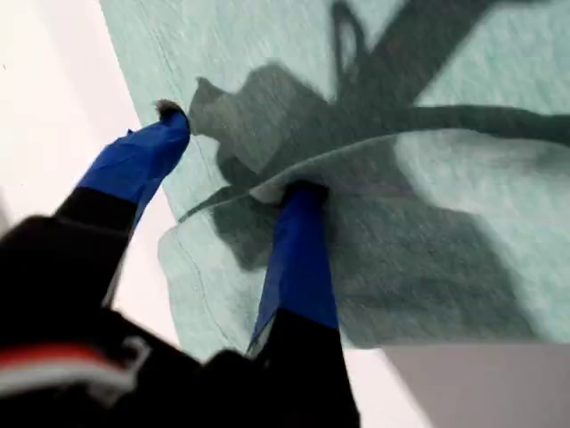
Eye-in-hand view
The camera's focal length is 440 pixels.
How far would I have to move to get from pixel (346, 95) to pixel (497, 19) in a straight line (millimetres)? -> 40
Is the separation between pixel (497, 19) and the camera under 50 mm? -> nope
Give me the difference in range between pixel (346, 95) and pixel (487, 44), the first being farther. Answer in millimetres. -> 24
